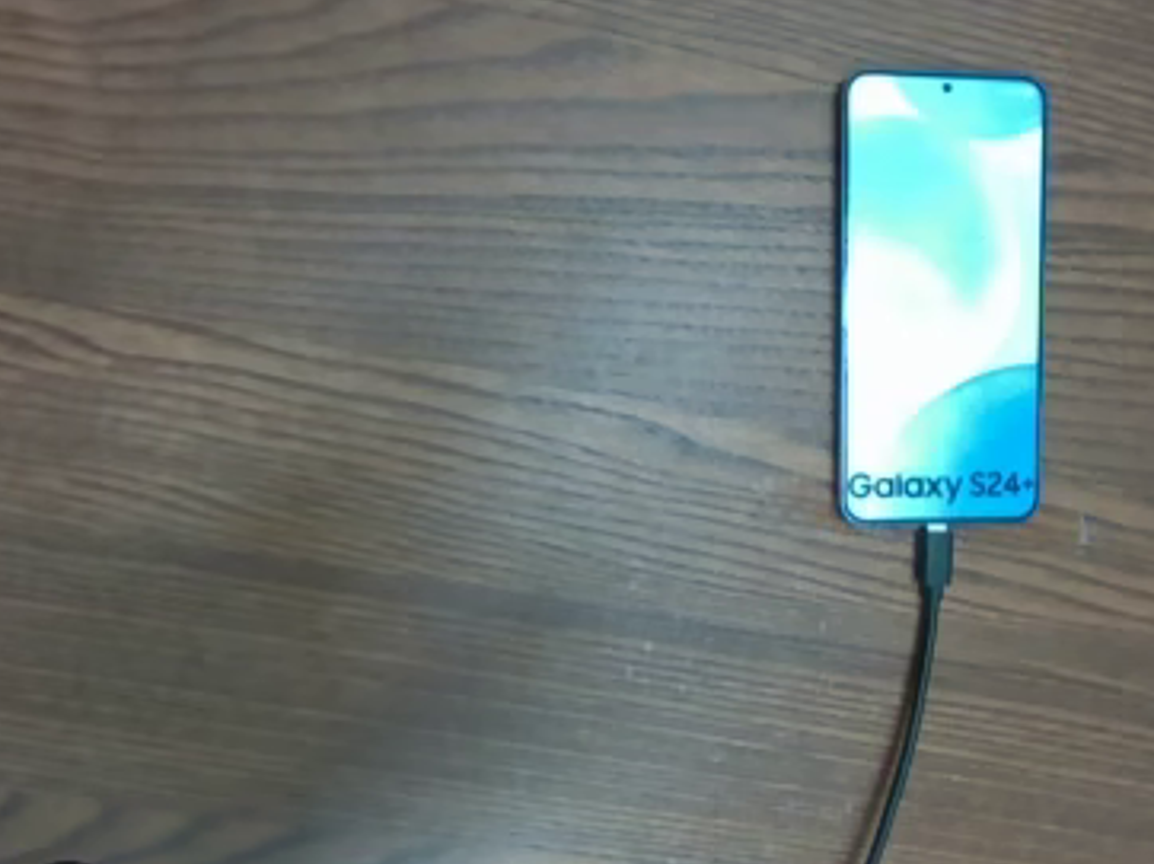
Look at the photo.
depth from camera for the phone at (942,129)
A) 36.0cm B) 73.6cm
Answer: A
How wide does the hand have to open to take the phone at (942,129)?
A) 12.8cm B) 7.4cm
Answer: B
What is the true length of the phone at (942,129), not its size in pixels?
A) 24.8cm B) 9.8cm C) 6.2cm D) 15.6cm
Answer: D
